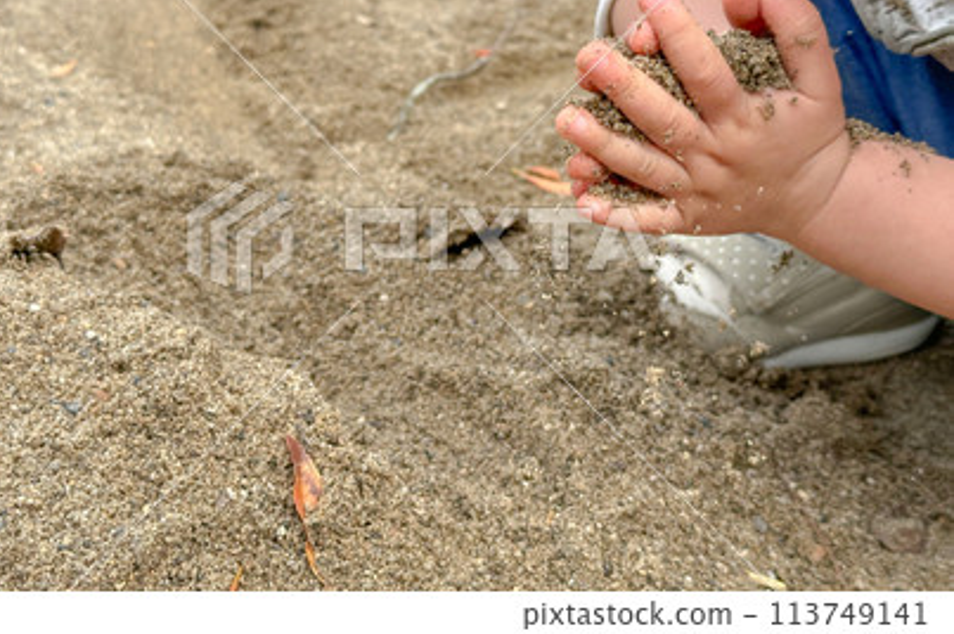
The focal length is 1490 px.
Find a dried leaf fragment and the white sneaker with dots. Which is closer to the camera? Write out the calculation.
Dried leaf fragment: at (306, 495), depth: about 50.6 cm
White sneaker with dots: at (784, 303), depth: about 61.3 cm
Compare the depths: 50.6 < 61.3
Closer to the camera: dried leaf fragment
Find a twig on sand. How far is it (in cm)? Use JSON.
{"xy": [450, 76], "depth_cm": 74.7}
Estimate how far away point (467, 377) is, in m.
0.569
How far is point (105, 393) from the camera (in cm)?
52.2
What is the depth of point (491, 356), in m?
0.579
